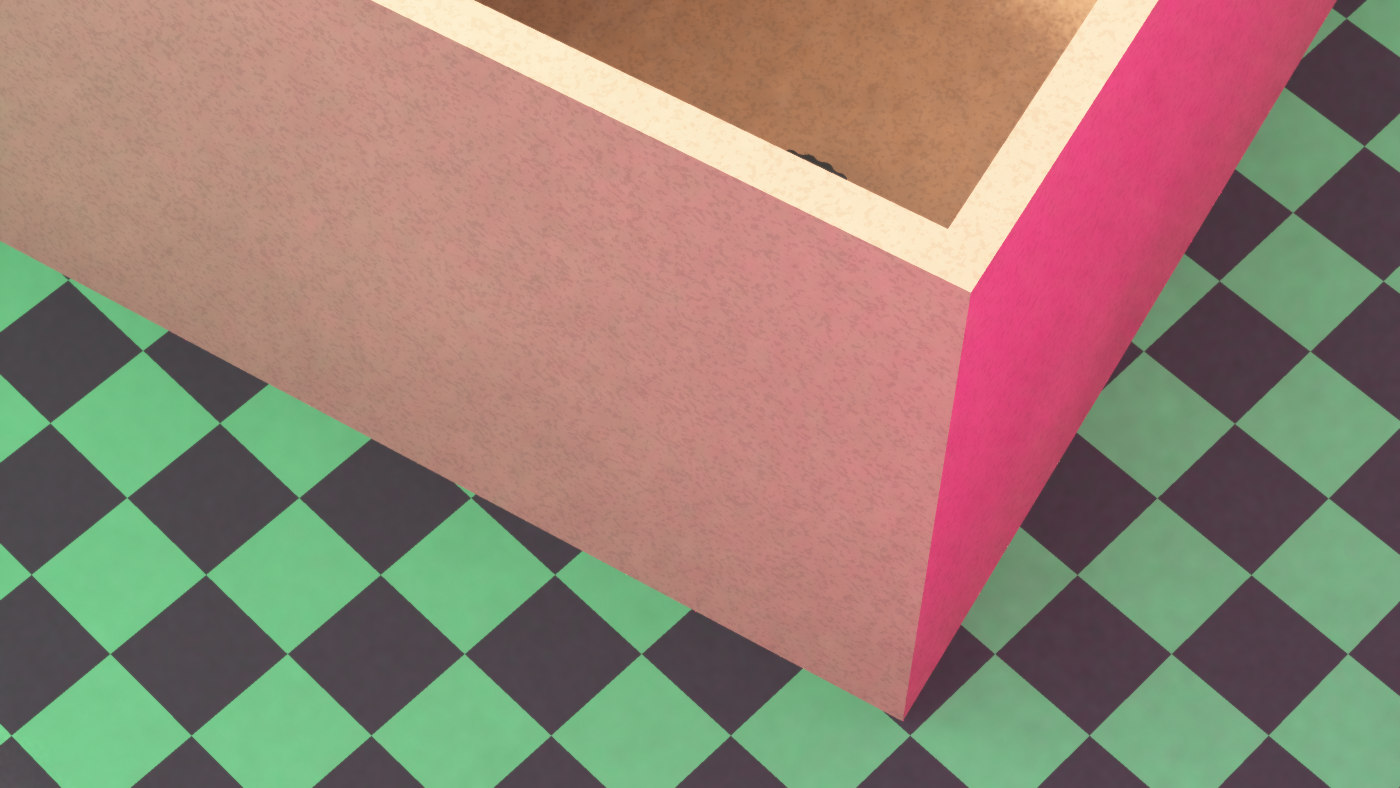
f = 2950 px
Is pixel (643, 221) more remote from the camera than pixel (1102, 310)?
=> no
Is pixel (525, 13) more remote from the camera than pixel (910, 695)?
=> yes
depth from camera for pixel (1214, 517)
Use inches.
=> 26 inches
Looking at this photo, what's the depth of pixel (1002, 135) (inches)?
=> 27 inches
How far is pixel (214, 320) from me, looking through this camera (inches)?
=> 26 inches
